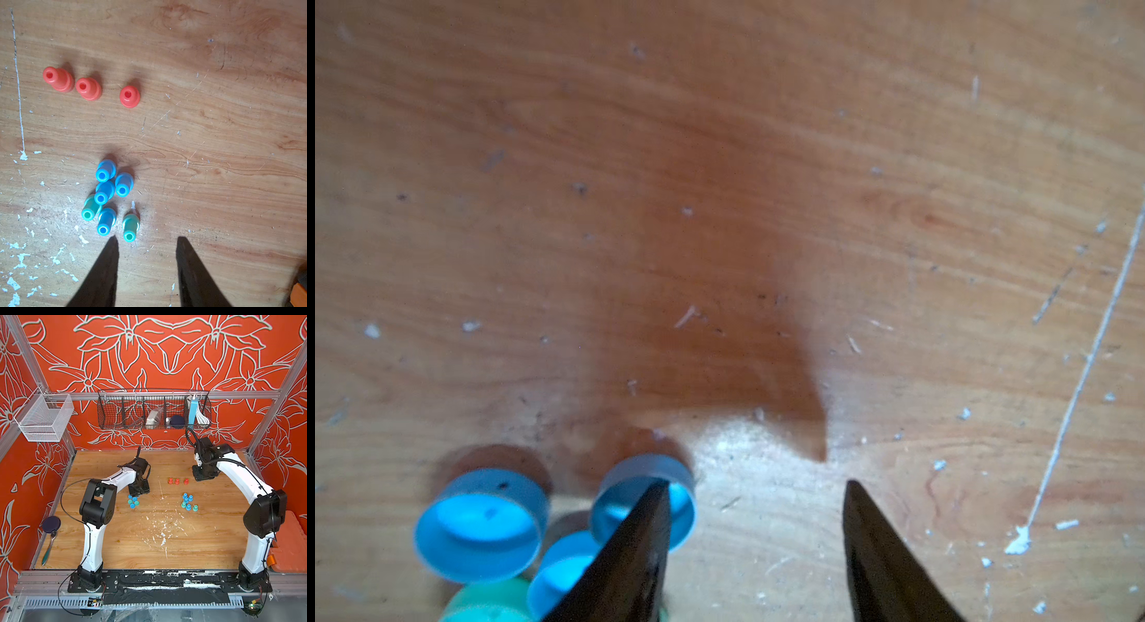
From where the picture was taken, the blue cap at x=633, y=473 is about 9.0 centimetres away.
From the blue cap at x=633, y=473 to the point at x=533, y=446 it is 2.5 centimetres.
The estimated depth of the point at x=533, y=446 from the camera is 9.0 centimetres.
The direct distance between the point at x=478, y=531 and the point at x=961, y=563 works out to 15.6 centimetres.
